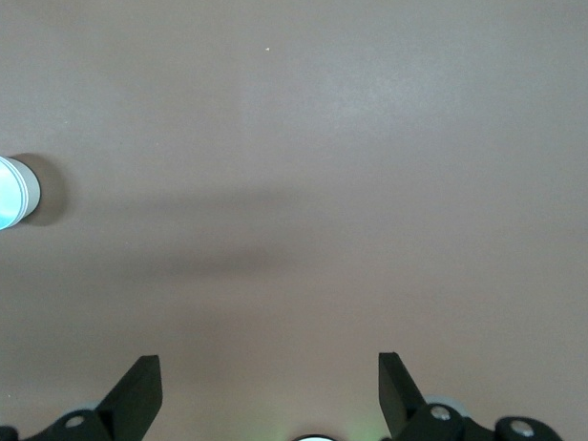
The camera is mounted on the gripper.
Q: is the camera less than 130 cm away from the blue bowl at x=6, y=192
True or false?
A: true
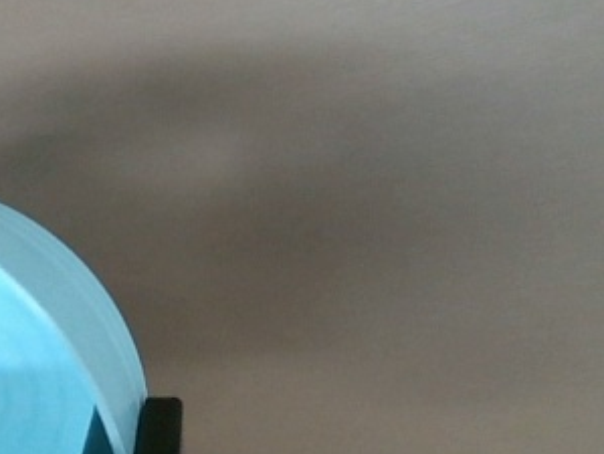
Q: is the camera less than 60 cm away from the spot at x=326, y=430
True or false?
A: true
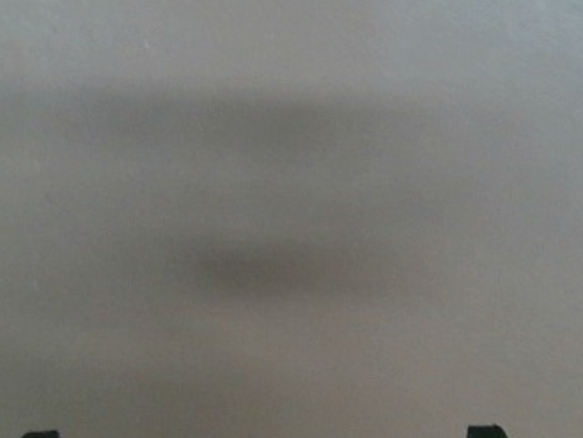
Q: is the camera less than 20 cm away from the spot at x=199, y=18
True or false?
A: false
